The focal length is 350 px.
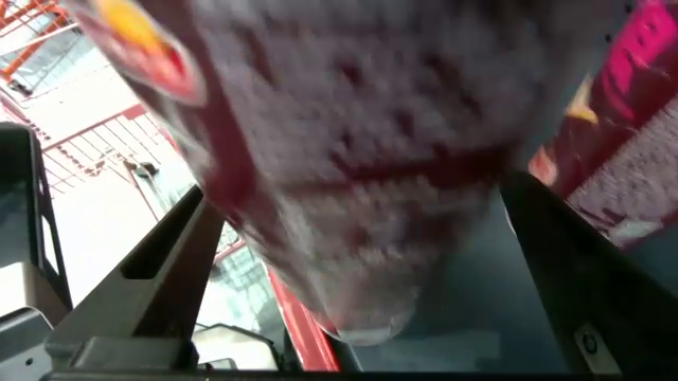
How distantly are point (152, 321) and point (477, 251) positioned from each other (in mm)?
181

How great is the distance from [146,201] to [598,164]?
1.429 meters

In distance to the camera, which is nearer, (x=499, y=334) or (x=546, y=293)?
(x=546, y=293)

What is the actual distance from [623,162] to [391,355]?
0.446 ft

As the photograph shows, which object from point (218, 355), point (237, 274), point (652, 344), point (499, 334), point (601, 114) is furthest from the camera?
point (237, 274)

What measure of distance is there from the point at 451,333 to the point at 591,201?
3.67 inches

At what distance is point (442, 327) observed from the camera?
7.36 inches

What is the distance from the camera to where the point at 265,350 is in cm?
83.5

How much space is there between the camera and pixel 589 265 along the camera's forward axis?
0.081m

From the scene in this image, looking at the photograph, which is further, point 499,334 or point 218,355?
point 218,355

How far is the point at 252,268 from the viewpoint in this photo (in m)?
1.165

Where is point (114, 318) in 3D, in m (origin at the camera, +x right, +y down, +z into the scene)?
(-0.046, 0.025, 0.070)

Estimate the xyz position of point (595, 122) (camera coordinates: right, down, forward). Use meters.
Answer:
(0.100, -0.028, 0.136)

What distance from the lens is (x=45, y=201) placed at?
16.17 inches

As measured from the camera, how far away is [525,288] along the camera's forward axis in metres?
0.195

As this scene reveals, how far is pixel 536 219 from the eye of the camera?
0.328ft

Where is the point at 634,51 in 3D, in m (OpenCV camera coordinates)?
(0.100, -0.048, 0.119)

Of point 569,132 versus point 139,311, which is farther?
point 569,132

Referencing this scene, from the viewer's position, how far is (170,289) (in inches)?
3.22

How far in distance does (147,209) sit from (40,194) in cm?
92.8

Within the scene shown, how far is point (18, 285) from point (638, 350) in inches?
18.03

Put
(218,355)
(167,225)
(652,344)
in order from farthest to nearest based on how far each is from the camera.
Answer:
(218,355), (167,225), (652,344)

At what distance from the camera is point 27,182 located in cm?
40.3
